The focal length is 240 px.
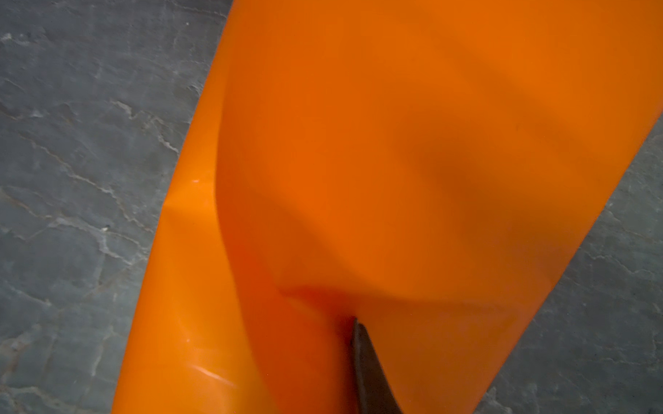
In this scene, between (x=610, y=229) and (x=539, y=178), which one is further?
(x=610, y=229)

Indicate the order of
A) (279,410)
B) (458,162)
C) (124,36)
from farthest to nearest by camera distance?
(124,36) > (458,162) > (279,410)

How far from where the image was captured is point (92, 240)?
5.24 inches

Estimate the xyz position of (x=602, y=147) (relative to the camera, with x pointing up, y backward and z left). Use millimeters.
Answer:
(31, -127, -149)

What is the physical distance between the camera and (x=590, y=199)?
0.13 m

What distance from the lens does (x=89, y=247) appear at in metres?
0.13

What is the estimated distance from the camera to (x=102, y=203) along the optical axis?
0.14 meters

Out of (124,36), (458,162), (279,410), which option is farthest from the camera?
(124,36)

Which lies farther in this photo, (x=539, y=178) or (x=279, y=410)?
(x=539, y=178)

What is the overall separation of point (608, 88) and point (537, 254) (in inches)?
3.64

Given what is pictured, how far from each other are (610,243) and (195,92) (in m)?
0.27

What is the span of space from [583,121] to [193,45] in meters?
0.22

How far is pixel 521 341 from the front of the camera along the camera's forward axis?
0.14m

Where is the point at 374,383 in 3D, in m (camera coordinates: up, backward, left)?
(-0.044, -0.066, -0.012)

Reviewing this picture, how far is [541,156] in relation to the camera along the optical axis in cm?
12.6

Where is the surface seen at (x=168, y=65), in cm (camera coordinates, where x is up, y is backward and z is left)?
(7.5, -14.1, 9.2)

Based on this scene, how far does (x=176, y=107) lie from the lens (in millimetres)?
139

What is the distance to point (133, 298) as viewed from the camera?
0.433 feet

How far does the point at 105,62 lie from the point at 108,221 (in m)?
0.08

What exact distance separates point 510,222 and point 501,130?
46 millimetres

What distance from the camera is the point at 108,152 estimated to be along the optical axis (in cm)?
13.6

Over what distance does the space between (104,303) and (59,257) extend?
32 mm

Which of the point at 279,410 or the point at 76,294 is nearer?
the point at 279,410
